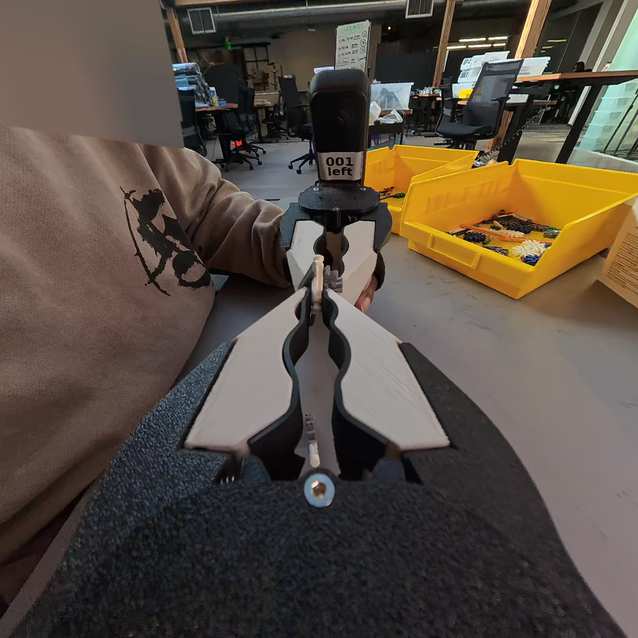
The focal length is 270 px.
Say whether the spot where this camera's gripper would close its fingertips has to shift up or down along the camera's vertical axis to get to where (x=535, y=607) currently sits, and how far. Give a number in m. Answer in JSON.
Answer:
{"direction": "down", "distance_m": 0.056}

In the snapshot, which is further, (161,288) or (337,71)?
(161,288)

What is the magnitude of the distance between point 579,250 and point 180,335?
0.499m

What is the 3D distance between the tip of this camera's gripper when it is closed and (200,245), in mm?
295

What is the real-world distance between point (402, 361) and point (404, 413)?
21mm

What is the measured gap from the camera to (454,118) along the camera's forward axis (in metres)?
3.511

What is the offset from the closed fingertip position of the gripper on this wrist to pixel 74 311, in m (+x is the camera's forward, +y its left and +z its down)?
(0.043, 0.179, 0.009)

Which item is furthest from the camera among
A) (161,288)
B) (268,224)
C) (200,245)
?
(200,245)

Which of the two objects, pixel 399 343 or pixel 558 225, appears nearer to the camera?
pixel 399 343

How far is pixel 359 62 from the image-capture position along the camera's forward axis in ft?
5.759

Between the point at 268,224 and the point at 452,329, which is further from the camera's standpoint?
the point at 268,224

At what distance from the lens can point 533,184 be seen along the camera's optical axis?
0.498 m

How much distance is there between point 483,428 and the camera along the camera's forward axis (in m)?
0.068

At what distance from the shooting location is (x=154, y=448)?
63 millimetres

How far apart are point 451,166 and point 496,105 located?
3.428m

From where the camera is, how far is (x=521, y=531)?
0.050 metres

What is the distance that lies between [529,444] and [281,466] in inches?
7.46

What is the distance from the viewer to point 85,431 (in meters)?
0.189

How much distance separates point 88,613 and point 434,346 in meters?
0.294

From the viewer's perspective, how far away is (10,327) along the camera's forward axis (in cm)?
16.0

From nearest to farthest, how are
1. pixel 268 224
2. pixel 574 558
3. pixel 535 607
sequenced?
pixel 535 607, pixel 574 558, pixel 268 224

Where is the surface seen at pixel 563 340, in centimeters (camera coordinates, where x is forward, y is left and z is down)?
(28.5, -26.1, 2.3)

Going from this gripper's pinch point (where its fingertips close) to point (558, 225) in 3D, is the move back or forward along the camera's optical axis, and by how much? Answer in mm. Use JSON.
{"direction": "forward", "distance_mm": 333}

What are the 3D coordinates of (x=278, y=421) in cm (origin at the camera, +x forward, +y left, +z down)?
(6.9, 1.0, 2.6)

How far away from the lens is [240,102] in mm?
4008

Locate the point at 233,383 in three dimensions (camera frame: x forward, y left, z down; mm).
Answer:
(80, 26, 19)

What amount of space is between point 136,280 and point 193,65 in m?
4.329
